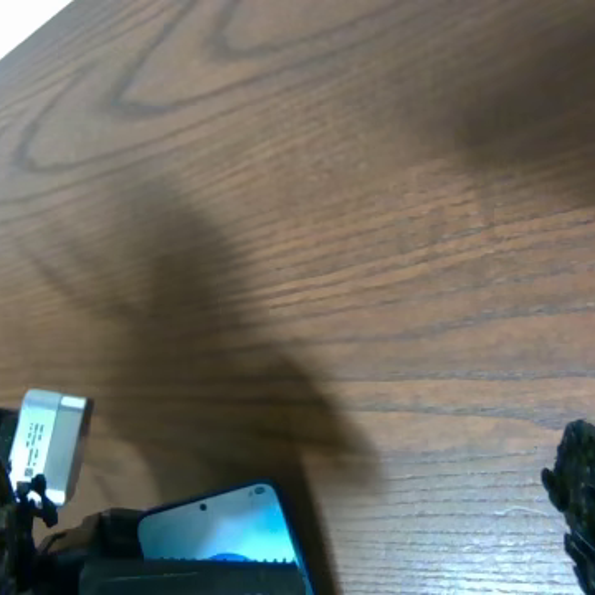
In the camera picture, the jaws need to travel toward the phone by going down.
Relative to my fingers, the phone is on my left.
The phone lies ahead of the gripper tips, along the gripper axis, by 11.1 cm.
